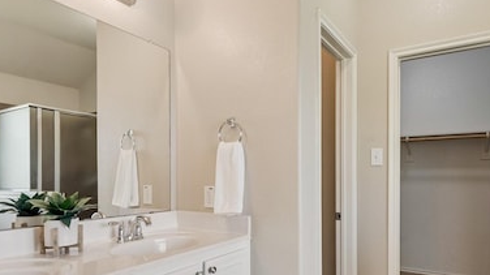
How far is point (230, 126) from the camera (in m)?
1.674
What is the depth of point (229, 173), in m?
1.611
